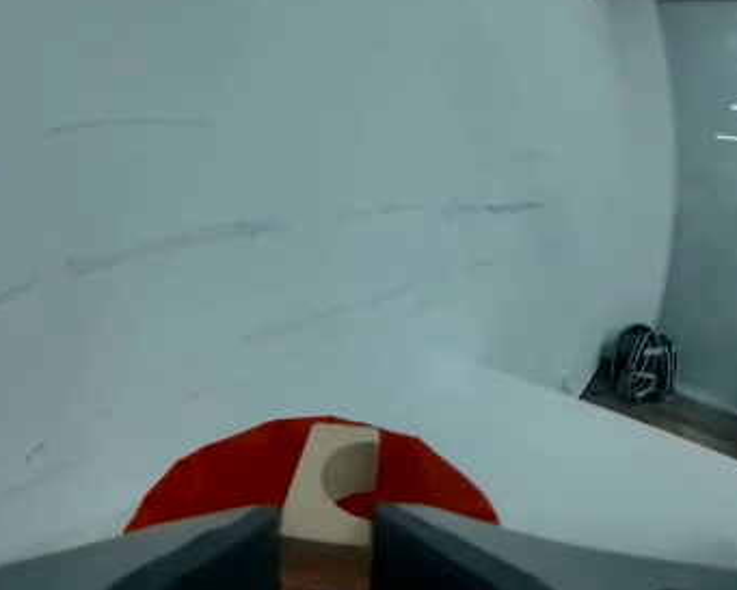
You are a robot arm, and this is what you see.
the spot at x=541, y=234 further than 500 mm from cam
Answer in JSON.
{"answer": true}
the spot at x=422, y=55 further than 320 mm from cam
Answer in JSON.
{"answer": true}
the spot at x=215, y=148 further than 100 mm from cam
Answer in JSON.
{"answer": true}
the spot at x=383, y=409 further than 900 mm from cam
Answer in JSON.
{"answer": false}
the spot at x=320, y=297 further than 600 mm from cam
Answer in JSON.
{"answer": false}
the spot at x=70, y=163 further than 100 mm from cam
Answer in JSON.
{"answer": true}
